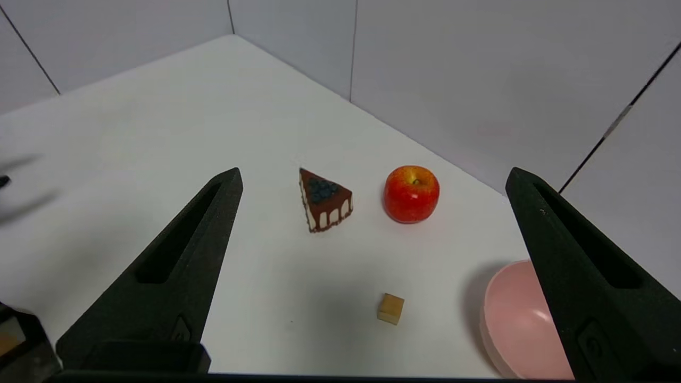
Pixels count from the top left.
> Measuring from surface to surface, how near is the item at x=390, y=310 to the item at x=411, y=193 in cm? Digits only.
11.2
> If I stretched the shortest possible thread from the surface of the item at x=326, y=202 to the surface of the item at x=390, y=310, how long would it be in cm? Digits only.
12.3
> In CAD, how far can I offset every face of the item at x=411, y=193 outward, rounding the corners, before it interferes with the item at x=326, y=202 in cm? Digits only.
4.4
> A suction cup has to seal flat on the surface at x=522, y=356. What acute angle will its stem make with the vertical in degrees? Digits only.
2
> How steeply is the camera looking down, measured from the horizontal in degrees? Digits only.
49
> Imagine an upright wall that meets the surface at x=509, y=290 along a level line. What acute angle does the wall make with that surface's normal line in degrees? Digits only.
62
